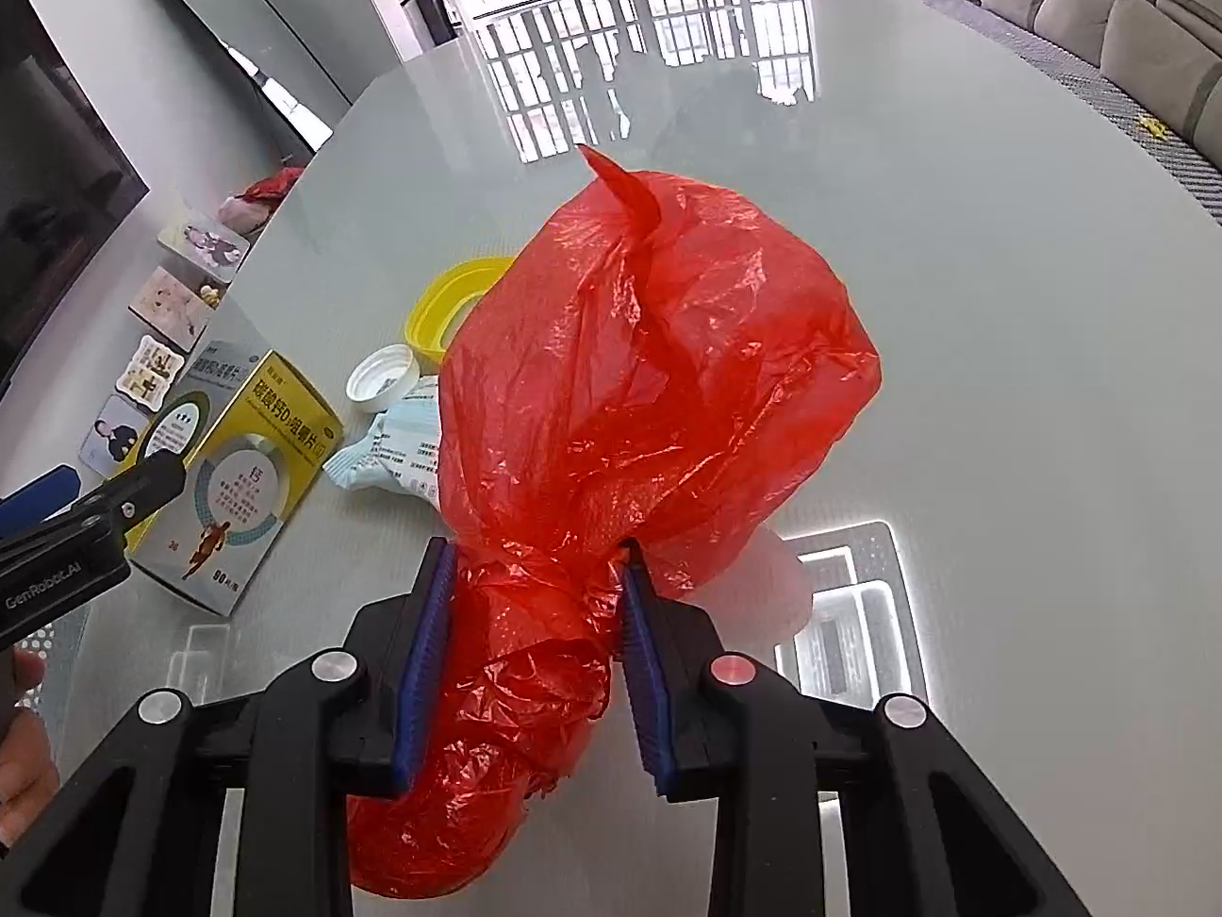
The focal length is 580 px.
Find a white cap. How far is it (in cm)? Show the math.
Pixel: (388, 372)
Endpoints: (351, 400), (414, 355)
Span in the image = √((414 − 351)² + (400 − 355)²) = 77 px
Physical span ≈ 3.9 cm
Distance = focal length × physical span / span in the image = 580 × 3.9 / 77 = 29.4 cm
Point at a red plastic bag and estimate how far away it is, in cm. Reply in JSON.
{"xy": [667, 358], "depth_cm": 10.8}
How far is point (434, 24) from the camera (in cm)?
249.0
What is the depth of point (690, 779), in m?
0.061
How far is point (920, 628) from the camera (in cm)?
14.7
